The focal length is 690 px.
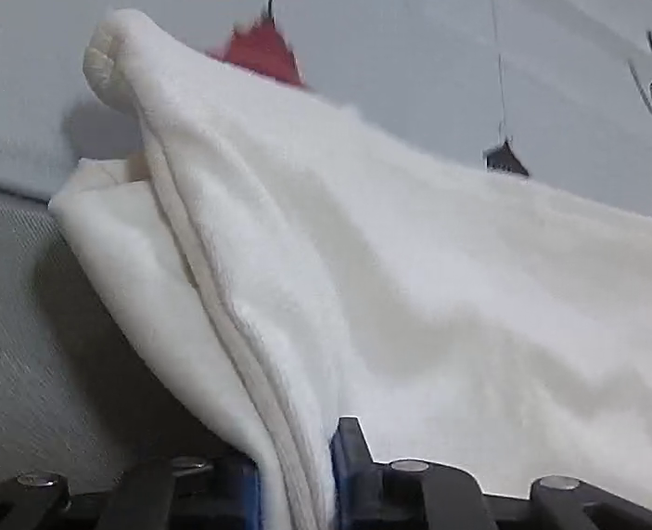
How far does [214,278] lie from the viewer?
0.15 m

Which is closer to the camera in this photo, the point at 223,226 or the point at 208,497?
the point at 208,497

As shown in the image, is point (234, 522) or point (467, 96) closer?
point (234, 522)

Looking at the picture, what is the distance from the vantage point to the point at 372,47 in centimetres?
31.3

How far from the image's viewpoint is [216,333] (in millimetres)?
149

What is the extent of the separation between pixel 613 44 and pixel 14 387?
433mm

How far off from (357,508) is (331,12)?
10.02 inches

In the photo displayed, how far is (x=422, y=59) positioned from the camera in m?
0.33

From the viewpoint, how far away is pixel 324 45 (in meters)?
0.30

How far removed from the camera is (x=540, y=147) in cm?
35.5

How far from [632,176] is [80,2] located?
0.33 metres

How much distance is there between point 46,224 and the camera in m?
0.21

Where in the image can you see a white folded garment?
(467,295)

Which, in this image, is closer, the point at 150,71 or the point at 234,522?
the point at 234,522

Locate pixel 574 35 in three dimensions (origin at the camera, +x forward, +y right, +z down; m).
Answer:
(0.414, 0.163, -0.149)

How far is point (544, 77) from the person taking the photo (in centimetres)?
37.8

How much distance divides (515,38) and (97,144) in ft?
0.84

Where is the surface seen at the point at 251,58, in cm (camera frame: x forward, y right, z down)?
(27.5, -3.0, -8.5)
